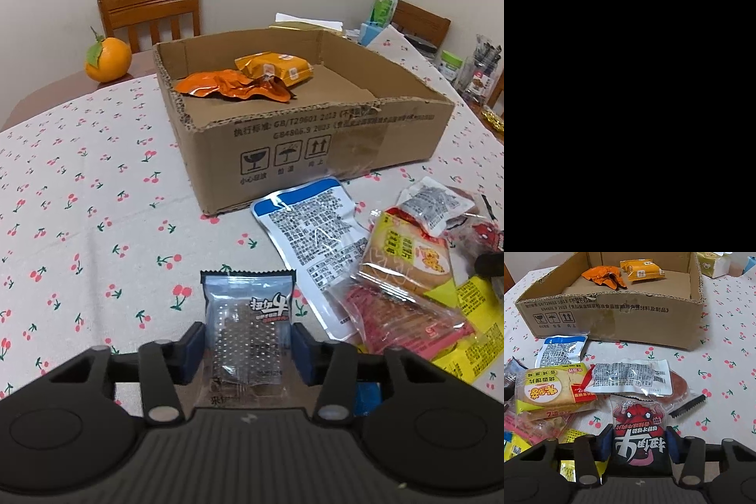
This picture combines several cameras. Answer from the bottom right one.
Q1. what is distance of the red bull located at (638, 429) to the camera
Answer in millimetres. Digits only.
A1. 122

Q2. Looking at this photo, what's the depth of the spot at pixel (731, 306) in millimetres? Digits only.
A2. 275

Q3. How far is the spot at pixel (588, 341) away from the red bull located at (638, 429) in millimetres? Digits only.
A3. 163

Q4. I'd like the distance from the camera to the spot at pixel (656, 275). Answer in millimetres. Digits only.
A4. 293

